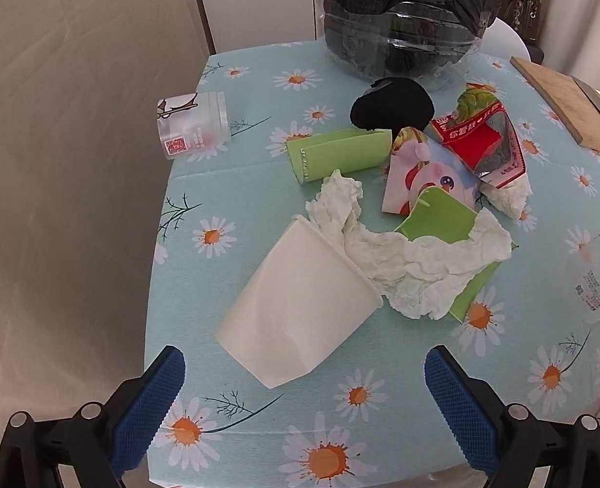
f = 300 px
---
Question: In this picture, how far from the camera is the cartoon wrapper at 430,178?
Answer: Approx. 0.228 metres.

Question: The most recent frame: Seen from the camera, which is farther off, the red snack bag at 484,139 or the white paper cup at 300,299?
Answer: The red snack bag.

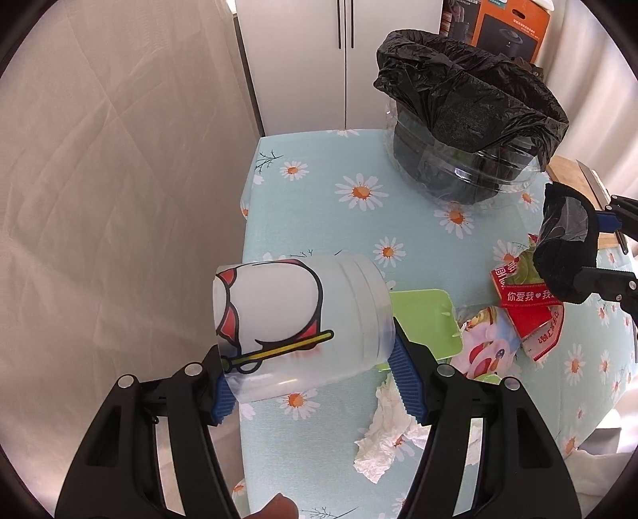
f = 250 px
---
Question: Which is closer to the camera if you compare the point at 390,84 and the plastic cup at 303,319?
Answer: The plastic cup at 303,319.

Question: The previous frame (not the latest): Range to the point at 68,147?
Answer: Approx. 0.336 metres.

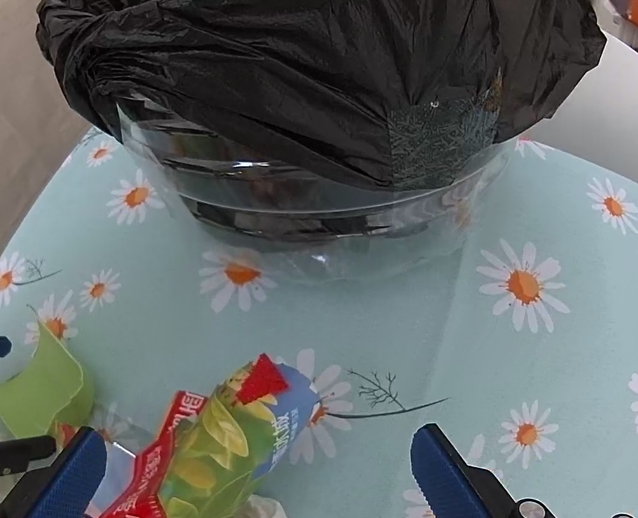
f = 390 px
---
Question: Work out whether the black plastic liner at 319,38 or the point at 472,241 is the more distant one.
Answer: The point at 472,241.

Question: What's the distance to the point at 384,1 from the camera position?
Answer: Approx. 0.083 metres.

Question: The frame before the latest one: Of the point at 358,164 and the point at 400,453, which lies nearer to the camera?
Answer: The point at 400,453.

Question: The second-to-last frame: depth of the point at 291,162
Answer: Approx. 0.341 metres.

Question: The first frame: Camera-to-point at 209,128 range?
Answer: Approx. 0.267 metres.

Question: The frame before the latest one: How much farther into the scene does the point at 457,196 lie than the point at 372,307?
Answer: Approx. 0.156 metres.

